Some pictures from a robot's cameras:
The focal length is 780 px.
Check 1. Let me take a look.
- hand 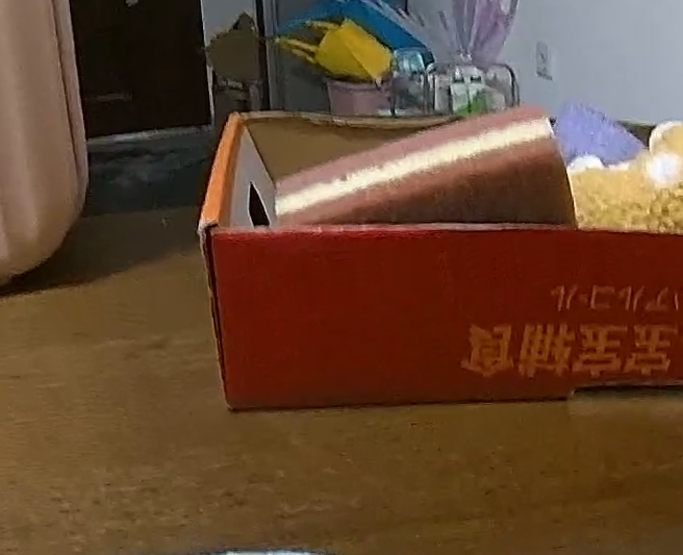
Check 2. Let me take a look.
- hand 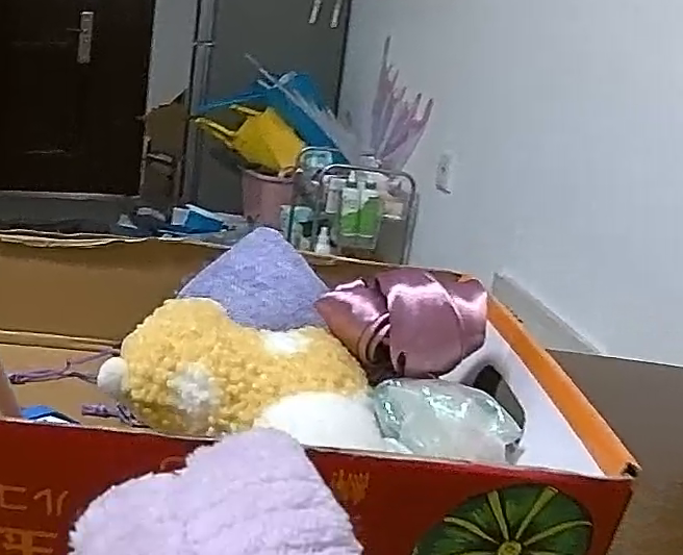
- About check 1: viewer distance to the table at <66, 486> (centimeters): 23.4
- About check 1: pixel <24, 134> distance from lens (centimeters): 35.7
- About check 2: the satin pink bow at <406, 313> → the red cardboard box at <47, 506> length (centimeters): 15.3
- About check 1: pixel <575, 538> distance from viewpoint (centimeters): 21.2
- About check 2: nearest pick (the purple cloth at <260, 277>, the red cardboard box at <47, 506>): red cardboard box
